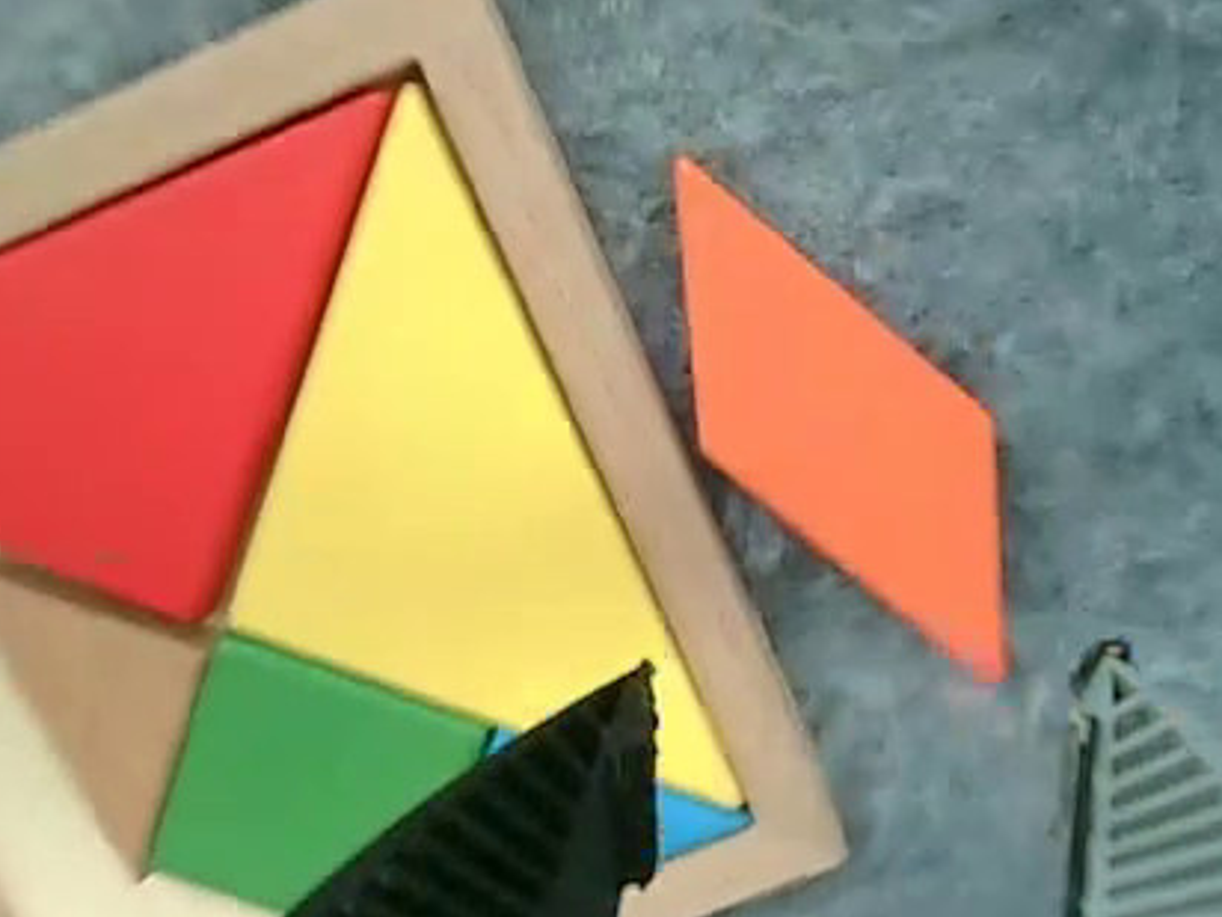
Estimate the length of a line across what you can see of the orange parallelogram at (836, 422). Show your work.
True size ≈ 2.6 cm
Edge pixels: (766, 506), (905, 340)
Apparent size = √((905 − 766)² + (506 − 340)²) = 217 px
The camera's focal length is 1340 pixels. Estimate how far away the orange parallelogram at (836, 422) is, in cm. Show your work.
Distance = focal length × true size ÷ apparent size = 1340 × 2.6 ÷ 217 = 16.1 cm
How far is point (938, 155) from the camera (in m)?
0.16
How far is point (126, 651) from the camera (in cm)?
16.5
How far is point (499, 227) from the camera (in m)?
0.15
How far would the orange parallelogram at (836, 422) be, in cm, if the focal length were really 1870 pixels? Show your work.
Distance = focal length × true size ÷ apparent size = 1870 × 2.6 ÷ 217 = 22.4 cm
